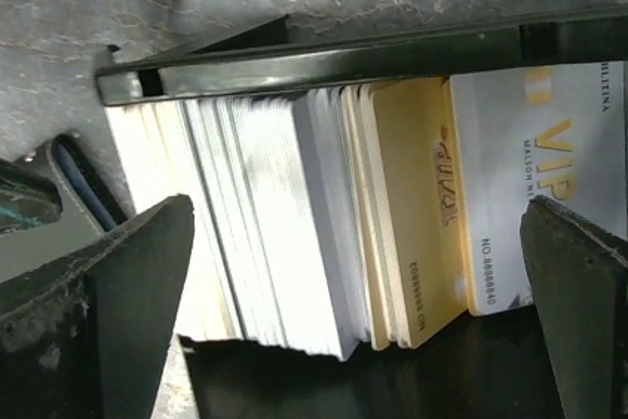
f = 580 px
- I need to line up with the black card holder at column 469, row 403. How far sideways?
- right by 33 mm
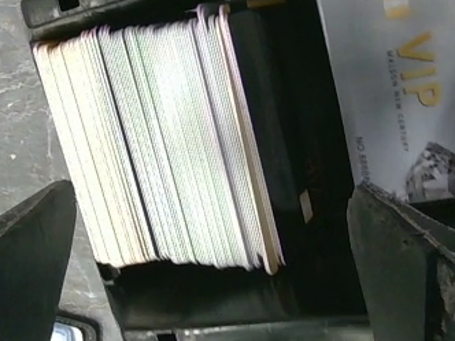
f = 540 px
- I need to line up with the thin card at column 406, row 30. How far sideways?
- right by 72 mm
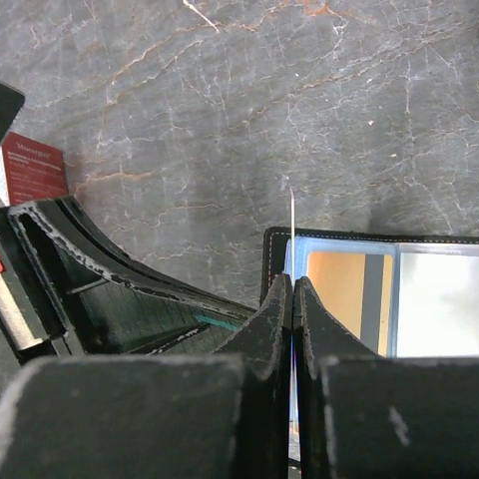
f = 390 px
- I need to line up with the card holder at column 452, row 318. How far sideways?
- right by 89 mm
